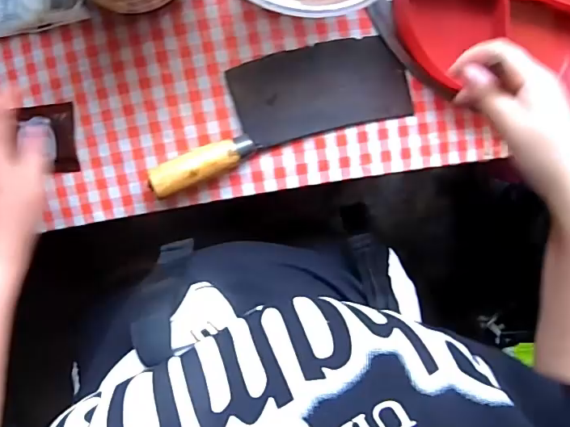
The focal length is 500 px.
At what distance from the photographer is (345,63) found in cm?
46.6

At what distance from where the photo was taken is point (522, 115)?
29.5 centimetres

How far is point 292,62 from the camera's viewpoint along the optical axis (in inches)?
18.04

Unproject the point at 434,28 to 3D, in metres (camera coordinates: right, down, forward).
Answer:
(0.145, -0.170, 0.426)

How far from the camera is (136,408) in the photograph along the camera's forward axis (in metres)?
0.204

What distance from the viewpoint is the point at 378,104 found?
0.476 m

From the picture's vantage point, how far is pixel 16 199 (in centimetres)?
34.5

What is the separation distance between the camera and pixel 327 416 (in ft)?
0.679

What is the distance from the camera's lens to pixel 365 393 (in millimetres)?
214

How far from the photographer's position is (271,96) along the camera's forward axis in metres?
0.460
